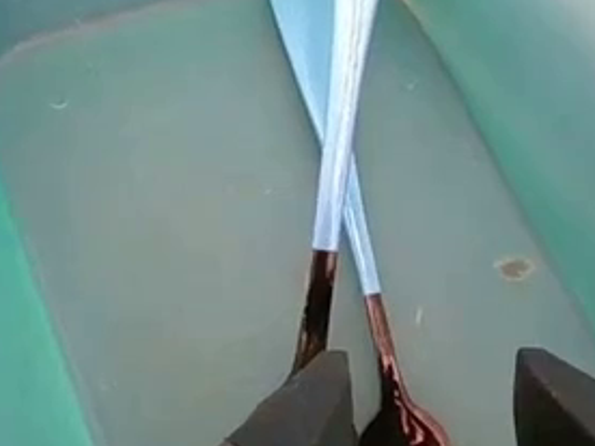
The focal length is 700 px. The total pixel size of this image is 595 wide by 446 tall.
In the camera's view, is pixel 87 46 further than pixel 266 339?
Yes

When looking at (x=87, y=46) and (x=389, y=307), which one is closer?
(x=389, y=307)

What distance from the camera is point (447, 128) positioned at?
176 mm

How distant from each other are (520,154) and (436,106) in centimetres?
2.5

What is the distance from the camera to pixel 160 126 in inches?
6.84

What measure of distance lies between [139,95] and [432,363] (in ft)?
0.312

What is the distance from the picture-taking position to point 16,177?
0.167 m

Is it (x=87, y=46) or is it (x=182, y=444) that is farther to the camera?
(x=87, y=46)

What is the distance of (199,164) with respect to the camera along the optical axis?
0.559 feet

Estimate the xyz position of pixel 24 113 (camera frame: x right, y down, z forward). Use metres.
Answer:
(-0.064, -0.026, 0.173)

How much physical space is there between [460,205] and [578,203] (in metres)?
0.028

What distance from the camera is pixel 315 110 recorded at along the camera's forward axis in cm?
17.3

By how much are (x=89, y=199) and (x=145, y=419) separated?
0.172 ft

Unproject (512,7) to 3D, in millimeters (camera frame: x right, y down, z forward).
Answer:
(47, -47, 154)

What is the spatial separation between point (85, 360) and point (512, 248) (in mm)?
100

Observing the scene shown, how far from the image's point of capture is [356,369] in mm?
151

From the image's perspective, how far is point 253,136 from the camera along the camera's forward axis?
0.570 feet

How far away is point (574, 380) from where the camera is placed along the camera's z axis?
88 millimetres

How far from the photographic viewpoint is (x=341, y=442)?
86 millimetres

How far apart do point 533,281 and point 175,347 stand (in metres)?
0.084

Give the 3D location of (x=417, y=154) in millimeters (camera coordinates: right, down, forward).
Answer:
(30, -17, 173)
